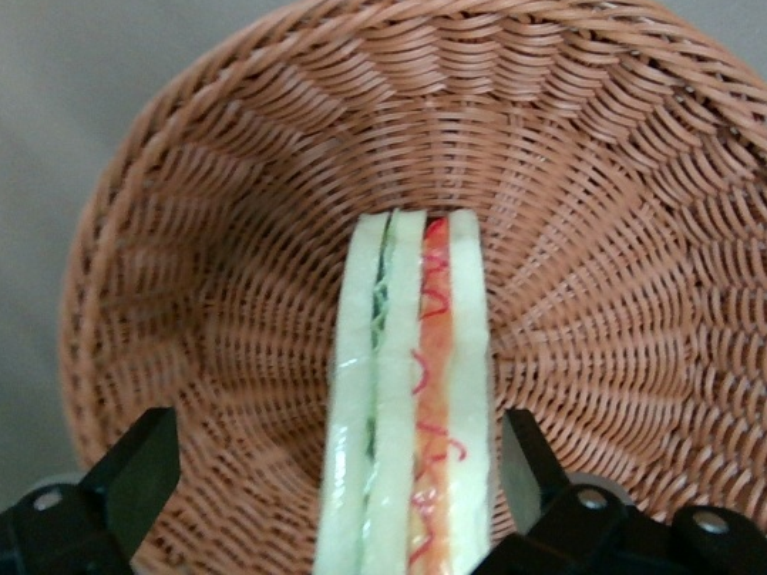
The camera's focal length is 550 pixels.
Along the gripper's pointing direction, the basket at (211, 219) lies ahead of the fingertips by 7 cm.
Lining my fingers up with the sandwich at (406, 404) takes a sideways move of 2 cm to the right.
Seen from the wrist camera, the basket at (211, 219) is offset from the fingertips by 6 cm to the left.
In the pointing direction, the distance still to close between the jaws and the sandwich at (406, 404) is 1 cm.
